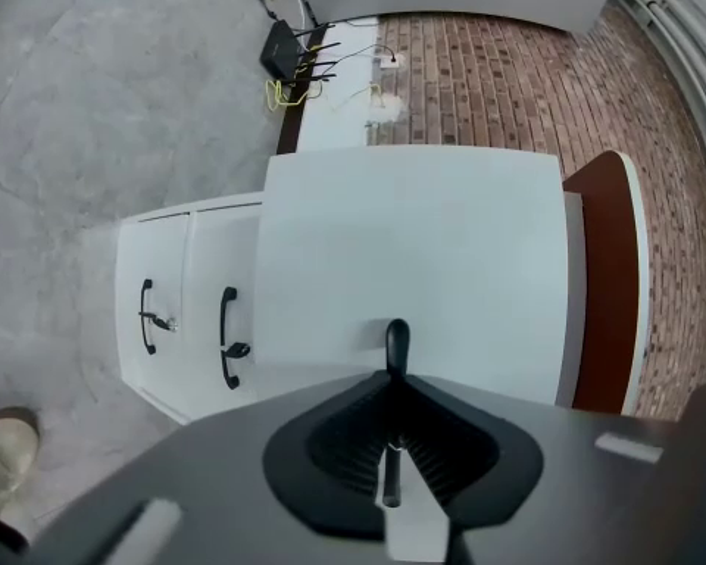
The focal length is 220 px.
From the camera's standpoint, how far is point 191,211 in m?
0.285

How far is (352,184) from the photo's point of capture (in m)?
0.129

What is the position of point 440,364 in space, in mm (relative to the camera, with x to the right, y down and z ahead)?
(49, 48, 118)

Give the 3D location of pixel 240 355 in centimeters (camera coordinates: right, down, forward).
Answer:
(-12.0, 7.7, 22.8)

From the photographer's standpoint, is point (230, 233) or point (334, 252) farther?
point (230, 233)

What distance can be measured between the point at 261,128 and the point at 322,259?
0.884 metres

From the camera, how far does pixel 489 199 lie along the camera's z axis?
0.361 ft

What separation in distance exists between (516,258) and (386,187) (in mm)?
89

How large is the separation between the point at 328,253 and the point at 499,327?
110mm

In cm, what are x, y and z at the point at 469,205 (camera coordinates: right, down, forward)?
(6.7, -4.5, 11.3)

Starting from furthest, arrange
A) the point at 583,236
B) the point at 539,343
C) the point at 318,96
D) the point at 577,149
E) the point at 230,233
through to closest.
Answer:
the point at 318,96 > the point at 577,149 > the point at 230,233 > the point at 583,236 > the point at 539,343

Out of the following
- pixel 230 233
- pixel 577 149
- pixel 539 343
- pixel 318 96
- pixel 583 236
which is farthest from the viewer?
pixel 318 96

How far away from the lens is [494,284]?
0.111 metres

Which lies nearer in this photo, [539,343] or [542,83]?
[539,343]

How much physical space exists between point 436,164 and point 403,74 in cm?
105.0

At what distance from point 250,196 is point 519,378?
11.76 inches

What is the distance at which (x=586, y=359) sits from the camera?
0.380 ft

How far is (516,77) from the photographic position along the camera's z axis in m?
0.573

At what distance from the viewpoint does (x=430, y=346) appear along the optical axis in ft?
0.391

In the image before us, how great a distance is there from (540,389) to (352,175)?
0.180m

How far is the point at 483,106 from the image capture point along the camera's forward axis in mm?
633

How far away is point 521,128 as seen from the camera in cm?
59.1

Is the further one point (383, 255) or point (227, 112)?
point (227, 112)
